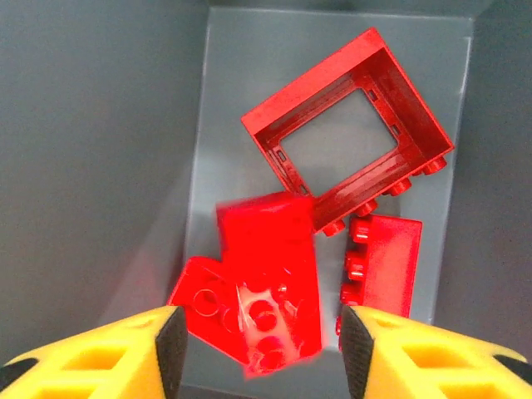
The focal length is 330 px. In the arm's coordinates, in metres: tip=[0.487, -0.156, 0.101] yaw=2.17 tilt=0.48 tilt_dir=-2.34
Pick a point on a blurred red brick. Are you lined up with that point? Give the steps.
Blurred red brick: pixel (270, 258)
Going straight down, the gripper lands at: (271, 296)
Gap right in the picture ≈ 0.000 m
Gap up in the picture ≈ 0.014 m
Picture right, in the arm's axes = (cos(yaw), sin(yaw)) = (cos(2.17), sin(2.17)) = (-0.564, 0.826)
Picture up, in the arm's axes = (-sin(yaw), cos(yaw)) = (-0.826, -0.564)
Move = gap right × picture right + gap up × picture up = 0.000 × (-0.564, 0.826) + 0.014 × (-0.826, -0.564) = (-0.012, -0.008) m
Target = tip + move = (0.487, -0.156) + (-0.012, -0.008) = (0.475, -0.164) m
Distance to move = √((-0.012)² + (-0.008)²) = 0.014 m
Lined up (within 0.02 m)? 0.014 < 0.02, so yes
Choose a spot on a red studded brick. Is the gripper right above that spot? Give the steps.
Red studded brick: pixel (386, 266)
Going straight down, the gripper lands at: (271, 296)
Gap right in the picture ≈ 0.045 m
Gap up in the picture ≈ 0.009 m
Picture right, in the arm's axes = (cos(yaw), sin(yaw)) = (cos(2.17), sin(2.17)) = (-0.564, 0.826)
Picture up, in the arm's axes = (-sin(yaw), cos(yaw)) = (-0.826, -0.564)
Move = gap right × picture right + gap up × picture up = 0.045 × (-0.564, 0.826) + 0.009 × (-0.826, -0.564) = (-0.033, 0.032) m
Target = tip + move = (0.487, -0.156) + (-0.033, 0.032) = (0.454, -0.124) m
Distance to move = √((-0.033)² + 0.032²) = 0.046 m
Lined up (within 0.02 m)? 0.046 ≥ 0.02, so no
